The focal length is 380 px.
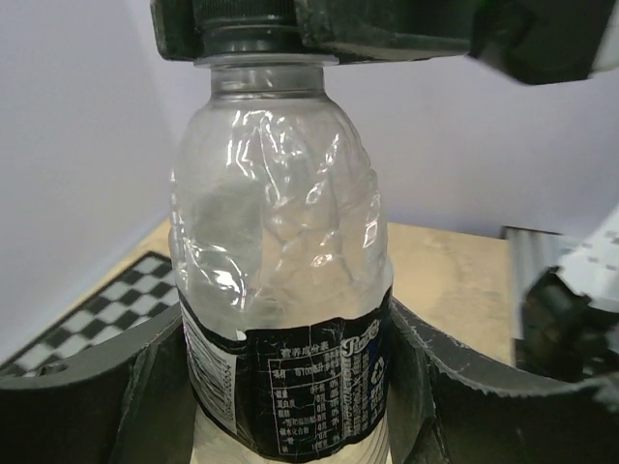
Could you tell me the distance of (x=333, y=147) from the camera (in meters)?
0.09

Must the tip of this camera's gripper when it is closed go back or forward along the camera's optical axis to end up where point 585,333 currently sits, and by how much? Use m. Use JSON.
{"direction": "forward", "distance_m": 0.252}

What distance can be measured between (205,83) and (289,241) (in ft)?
2.54

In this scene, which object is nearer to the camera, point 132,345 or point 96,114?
point 132,345

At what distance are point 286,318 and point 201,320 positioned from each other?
2.2 centimetres

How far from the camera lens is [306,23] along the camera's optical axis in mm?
69

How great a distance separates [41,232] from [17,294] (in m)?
0.10

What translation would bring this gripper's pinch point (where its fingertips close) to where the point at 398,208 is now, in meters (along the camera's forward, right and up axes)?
(0.626, 0.179, 0.079)

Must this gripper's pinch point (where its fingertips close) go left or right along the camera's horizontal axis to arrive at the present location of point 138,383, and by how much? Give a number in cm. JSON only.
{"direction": "left", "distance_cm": 3.0}

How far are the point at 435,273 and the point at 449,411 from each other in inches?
24.14

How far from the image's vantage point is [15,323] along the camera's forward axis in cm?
59.5

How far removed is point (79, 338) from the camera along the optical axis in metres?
0.56

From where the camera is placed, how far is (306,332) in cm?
8.6

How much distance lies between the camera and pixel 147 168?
812 millimetres

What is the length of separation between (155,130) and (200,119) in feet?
2.70

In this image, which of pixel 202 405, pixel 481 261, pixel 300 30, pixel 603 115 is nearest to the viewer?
pixel 300 30

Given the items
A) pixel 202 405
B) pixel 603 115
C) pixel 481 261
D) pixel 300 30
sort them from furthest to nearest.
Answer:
pixel 481 261 > pixel 603 115 > pixel 202 405 > pixel 300 30

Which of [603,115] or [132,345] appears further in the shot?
[603,115]

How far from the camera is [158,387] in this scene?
9.1cm

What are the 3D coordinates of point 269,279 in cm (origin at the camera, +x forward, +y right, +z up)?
(8.3, -1.0, -1.0)

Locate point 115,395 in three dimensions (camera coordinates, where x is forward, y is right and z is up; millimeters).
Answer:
(71, -38, -31)

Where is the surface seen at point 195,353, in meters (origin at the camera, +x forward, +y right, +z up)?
(0.096, -0.031, -0.030)

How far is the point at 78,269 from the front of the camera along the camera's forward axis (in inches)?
27.13

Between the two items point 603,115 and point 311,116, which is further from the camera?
point 603,115

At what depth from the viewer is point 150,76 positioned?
0.78 metres

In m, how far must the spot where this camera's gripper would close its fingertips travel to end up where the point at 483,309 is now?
0.52

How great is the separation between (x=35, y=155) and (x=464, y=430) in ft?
2.38
